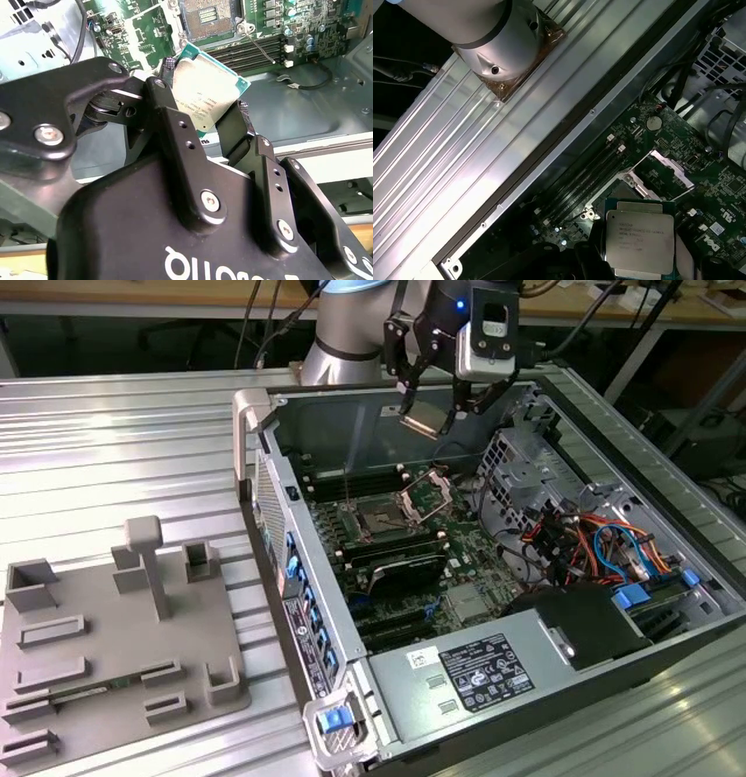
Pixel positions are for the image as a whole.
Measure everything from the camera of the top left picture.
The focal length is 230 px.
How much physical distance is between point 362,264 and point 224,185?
5.9 cm

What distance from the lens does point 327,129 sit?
223mm

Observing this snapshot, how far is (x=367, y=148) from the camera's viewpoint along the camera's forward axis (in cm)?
20.1

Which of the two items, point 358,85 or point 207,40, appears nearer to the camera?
point 358,85

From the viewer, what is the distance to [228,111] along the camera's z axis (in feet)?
0.519

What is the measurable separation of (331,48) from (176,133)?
0.302 m

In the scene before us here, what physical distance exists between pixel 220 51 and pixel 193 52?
175mm

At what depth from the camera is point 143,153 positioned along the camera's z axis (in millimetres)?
101

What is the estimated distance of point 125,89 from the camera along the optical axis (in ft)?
0.351

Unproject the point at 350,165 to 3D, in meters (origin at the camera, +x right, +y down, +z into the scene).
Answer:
(0.156, 0.025, 0.215)

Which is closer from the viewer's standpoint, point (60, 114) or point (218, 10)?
point (60, 114)

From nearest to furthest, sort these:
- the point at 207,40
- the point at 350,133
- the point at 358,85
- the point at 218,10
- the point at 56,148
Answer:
the point at 56,148, the point at 350,133, the point at 358,85, the point at 218,10, the point at 207,40

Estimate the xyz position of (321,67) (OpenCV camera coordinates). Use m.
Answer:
(0.170, -0.090, 0.285)

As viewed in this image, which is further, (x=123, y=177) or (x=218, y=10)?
(x=218, y=10)

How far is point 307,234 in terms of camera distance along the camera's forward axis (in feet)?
0.339

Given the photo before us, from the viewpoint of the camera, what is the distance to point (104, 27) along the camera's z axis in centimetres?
28.0

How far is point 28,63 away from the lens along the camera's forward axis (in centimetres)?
22.7

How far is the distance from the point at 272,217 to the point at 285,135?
0.172 m

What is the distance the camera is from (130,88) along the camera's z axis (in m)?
0.110

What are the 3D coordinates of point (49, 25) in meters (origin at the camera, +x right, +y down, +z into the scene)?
(-0.173, -0.144, 0.289)

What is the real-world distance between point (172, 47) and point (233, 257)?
277 millimetres

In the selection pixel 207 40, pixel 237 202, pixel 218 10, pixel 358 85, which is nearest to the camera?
pixel 237 202

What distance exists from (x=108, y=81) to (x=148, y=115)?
2.2 centimetres
